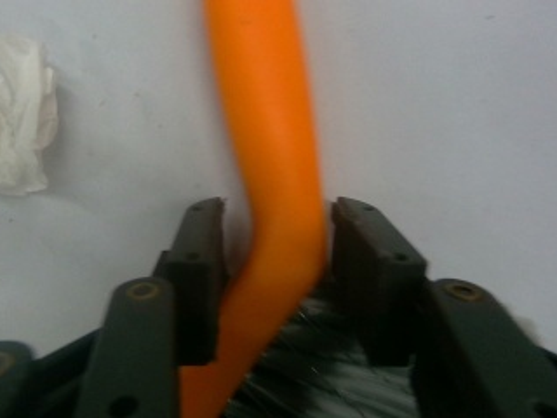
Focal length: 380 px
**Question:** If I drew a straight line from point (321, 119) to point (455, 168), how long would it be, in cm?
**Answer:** 4.1 cm

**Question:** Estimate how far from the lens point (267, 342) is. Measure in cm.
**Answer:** 8.9 cm

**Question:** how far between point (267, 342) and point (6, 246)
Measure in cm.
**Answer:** 8.0 cm

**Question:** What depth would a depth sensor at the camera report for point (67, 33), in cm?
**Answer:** 10.4 cm

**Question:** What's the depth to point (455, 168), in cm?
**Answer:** 11.3 cm

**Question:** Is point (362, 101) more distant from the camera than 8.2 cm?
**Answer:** Yes

